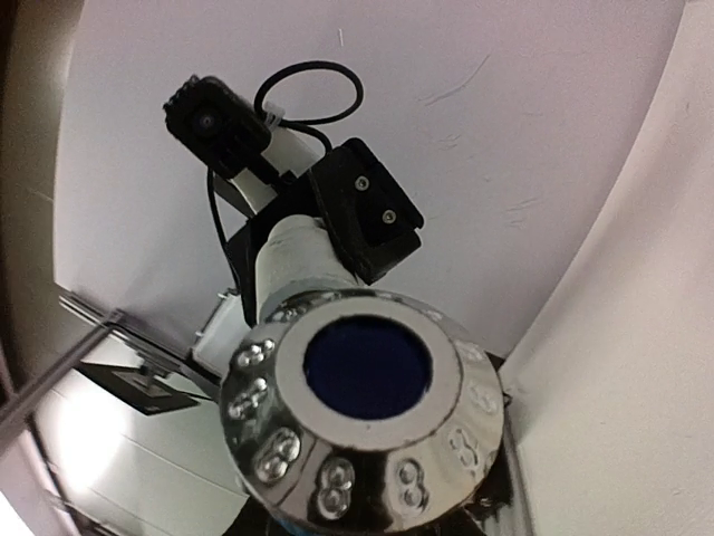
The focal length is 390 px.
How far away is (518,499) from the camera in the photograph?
0.389m

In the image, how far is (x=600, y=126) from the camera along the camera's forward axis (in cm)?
45.7

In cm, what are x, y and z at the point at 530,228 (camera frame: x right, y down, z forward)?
(27.7, -6.2, 54.1)

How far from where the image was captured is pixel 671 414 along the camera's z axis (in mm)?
246

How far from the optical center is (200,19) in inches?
18.98

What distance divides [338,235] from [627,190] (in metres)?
0.509

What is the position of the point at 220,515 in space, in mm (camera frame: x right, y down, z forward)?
(-698, 1335, 1715)

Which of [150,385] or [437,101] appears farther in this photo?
[150,385]

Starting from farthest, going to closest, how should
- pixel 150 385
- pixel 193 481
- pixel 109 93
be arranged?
pixel 193 481 → pixel 150 385 → pixel 109 93

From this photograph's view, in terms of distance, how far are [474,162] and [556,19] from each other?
252 millimetres

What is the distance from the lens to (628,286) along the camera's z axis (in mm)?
379

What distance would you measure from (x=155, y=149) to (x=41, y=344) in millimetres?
1544

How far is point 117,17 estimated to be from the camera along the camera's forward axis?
0.487 metres

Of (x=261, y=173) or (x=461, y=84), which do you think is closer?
(x=261, y=173)

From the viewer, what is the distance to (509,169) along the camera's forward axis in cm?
51.2

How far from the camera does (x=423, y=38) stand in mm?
459

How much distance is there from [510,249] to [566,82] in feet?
0.885

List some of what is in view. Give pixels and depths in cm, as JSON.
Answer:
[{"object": "fitting", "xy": [291, 255], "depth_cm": 12.8}]
